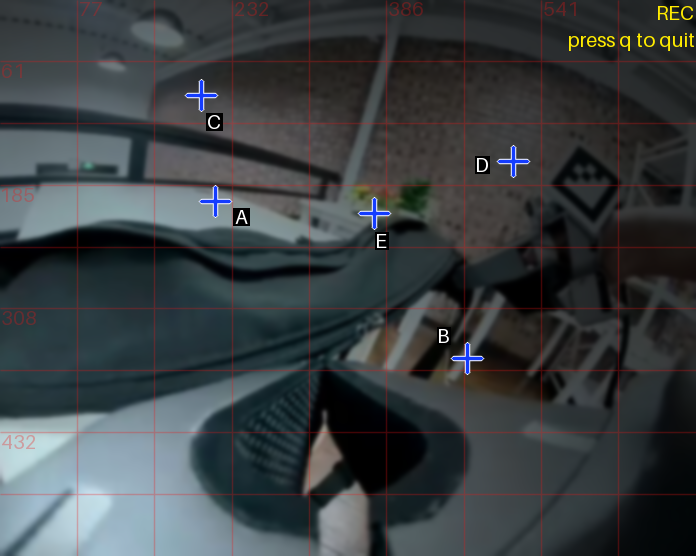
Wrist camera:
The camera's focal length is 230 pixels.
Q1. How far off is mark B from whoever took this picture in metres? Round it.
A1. about 1.3 meters

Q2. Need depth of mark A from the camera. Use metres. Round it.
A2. about 0.6 meters

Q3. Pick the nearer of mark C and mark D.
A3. mark D

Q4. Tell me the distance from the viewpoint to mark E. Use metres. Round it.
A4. about 1.0 meters

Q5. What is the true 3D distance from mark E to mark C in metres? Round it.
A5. about 3.7 meters

